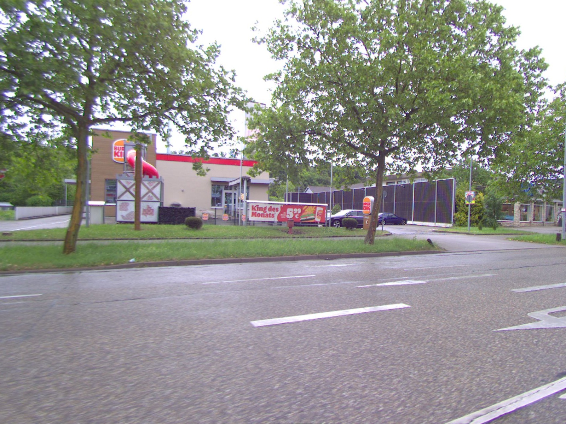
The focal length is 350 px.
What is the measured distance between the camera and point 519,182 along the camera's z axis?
26.8 meters

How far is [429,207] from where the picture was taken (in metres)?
37.9

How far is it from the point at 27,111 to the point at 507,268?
16.9 meters

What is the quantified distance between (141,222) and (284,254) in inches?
425

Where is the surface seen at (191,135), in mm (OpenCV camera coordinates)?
(-3275, -2645, 12781)

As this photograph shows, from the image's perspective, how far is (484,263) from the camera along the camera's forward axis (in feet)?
36.0

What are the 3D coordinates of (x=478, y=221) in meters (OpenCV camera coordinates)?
(16.42, 0.79, 28.25)

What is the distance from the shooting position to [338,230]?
21.1 meters

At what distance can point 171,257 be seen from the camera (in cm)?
1122

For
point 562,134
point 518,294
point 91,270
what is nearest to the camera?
point 518,294

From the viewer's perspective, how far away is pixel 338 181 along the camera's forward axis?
18800mm

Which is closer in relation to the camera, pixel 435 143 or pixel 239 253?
pixel 239 253

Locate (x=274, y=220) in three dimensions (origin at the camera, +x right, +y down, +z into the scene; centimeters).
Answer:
(-51, 49, 2175)

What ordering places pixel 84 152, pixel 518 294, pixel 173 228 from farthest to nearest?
pixel 173 228 > pixel 84 152 > pixel 518 294

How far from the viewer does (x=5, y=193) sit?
46209mm

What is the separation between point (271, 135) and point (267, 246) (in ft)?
14.7

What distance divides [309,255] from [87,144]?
911 centimetres

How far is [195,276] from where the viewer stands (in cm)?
868

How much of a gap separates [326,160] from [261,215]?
18.3ft

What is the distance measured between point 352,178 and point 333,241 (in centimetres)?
506

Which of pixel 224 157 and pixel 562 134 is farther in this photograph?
pixel 224 157

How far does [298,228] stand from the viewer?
21.4m

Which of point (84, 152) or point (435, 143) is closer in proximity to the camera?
point (84, 152)
